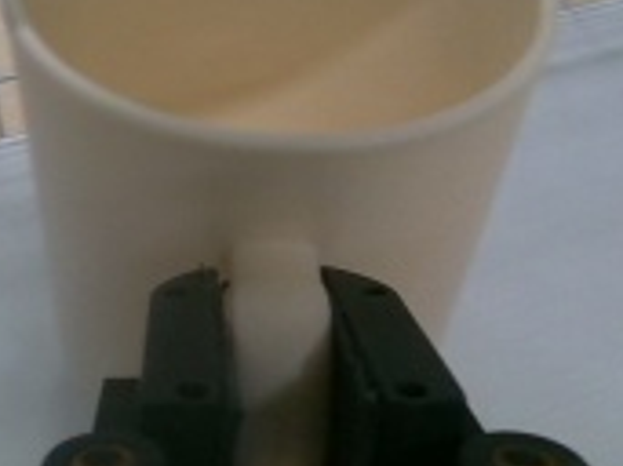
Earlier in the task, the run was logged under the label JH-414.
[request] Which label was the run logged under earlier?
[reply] The run was logged under the label JH-414.
[request] Compute the depth of pixel [191, 431] in camera coordinates.
[reply] In camera coordinates, pixel [191, 431] has a depth of 7.3 cm.
[request] I'd like the distance from the camera to pixel [373, 456].
[reply] In camera coordinates, pixel [373, 456] has a depth of 7.7 cm.
[request] Looking at this photo, what's the depth of the cream mug at [275, 89]?
[reply] In this image, the depth of the cream mug at [275, 89] is roughly 19.4 cm.
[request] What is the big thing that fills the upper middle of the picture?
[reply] It is a cream-coloured mug.
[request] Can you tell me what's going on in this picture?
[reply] A black two-jawed gripper is holding a cream-coloured mug by its handle, with a pale surface behind it.
[request] distance from camera to pixel [533, 118]?
[reply] The scene depth at pixel [533, 118] is 25.5 cm.
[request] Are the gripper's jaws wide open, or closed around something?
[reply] Closed around something
